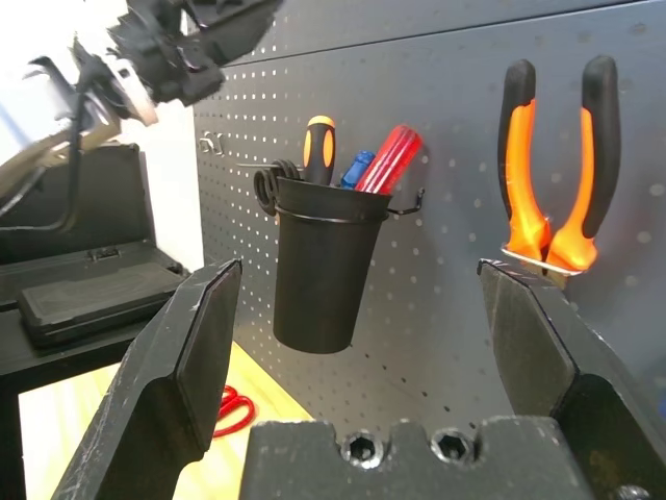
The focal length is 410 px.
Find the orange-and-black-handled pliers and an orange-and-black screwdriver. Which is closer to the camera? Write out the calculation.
Orange-and-black-handled pliers: pixel (567, 252), depth: about 21.0 cm
Orange-and-black screwdriver: pixel (319, 135), depth: about 32.4 cm
Depths: 21.0 < 32.4
Closer: orange-and-black-handled pliers
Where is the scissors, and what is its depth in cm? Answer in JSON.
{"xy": [232, 401], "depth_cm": 52.7}
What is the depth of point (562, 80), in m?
0.228
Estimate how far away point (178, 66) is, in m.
0.253
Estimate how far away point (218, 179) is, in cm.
61.7
